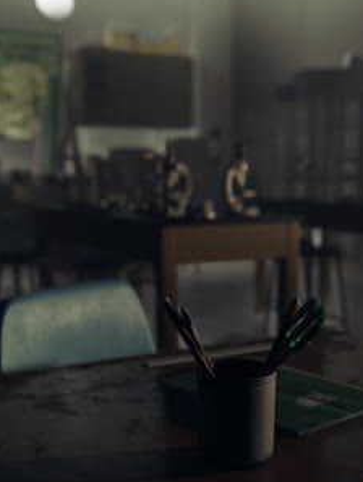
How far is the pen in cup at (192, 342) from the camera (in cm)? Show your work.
Edges: (166, 297), (214, 377)
Physical span ≈ 9.6 cm
Span in pixels = √((214 - 166)² + (377 - 297)²) = 93 px
Focal length ≈ 740 px
Depth = focal length × physical span / span in pixels = 740 × 9.6 / 93 = 76.4 cm
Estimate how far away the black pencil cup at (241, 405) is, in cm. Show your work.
Edges: (237, 358), (237, 466)
Physical span ≈ 11.0 cm
Span in pixels = 466 - 358 = 108 px
Depth = focal length × physical span / span in pixels = 740 × 11.0 / 108 = 75.4 cm
